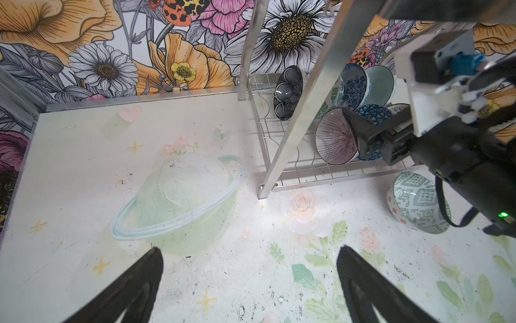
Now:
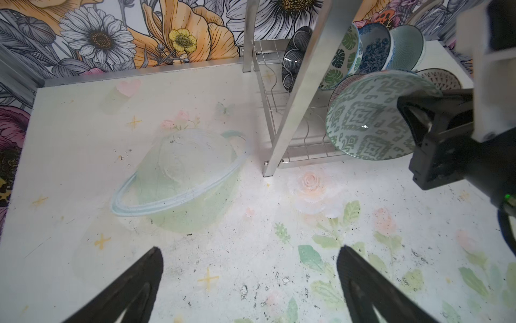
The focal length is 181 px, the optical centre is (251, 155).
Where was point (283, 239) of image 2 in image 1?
[277, 259]
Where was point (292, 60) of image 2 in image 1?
[282, 92]
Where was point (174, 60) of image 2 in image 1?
[174, 88]
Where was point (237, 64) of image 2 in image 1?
[233, 92]
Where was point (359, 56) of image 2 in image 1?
[341, 91]
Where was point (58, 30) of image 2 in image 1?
[67, 62]
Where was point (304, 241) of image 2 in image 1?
[297, 260]
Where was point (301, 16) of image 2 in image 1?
[290, 53]
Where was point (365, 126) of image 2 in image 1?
moved
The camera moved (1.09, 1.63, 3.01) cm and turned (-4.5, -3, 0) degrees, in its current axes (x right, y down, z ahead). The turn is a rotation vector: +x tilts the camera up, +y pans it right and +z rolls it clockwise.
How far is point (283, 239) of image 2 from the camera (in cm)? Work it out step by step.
Same point in image 1: (277, 259)
Lens distortion: small, but non-square pixels can throw off triangulation
Depth ≈ 32.1 cm
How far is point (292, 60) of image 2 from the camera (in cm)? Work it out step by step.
Same point in image 1: (282, 92)
Lens distortion: small, but non-square pixels can throw off triangulation
Depth ≈ 41.2 cm
